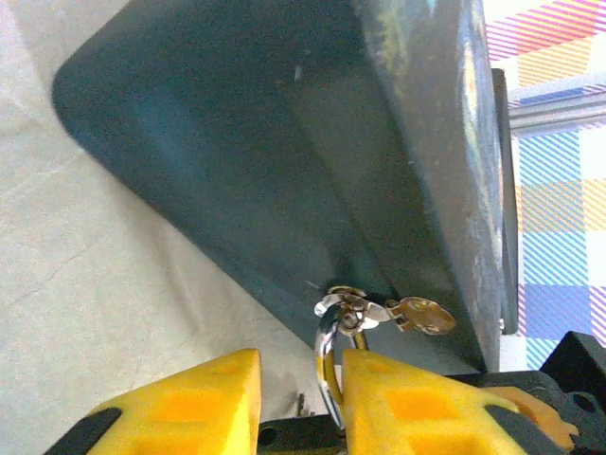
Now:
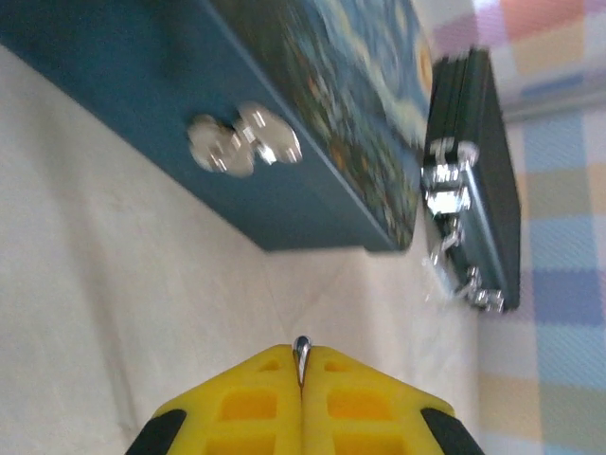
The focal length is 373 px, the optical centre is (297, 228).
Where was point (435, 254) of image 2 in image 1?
hidden
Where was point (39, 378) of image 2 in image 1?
out of view
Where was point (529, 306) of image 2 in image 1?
[522, 318]
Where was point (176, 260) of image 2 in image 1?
hidden
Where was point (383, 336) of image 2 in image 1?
hidden
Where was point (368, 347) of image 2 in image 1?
hidden
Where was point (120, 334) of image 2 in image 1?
out of view
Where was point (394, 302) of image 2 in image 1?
hidden
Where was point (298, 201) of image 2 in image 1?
hidden
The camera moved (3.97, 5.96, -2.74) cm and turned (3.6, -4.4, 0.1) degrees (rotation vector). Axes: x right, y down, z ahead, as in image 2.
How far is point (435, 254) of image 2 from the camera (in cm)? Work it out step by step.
Same point in image 1: hidden, so can't triangulate
Depth by eye ~ 41.5 cm
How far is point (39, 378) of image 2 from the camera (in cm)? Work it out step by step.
Same point in image 1: out of view, so can't triangulate
Depth by eye ~ 11.1 cm
